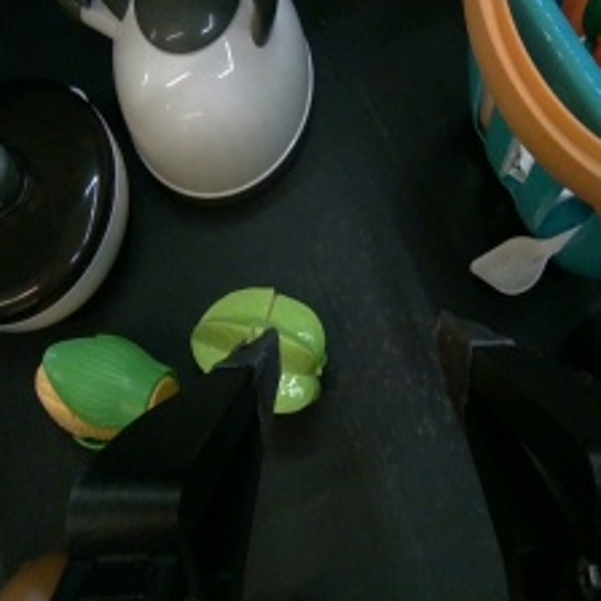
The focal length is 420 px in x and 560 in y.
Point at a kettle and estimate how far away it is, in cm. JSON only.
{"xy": [215, 81], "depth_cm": 22.3}
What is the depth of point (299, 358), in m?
0.214
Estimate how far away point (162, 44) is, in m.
0.216
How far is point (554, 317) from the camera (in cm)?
24.9
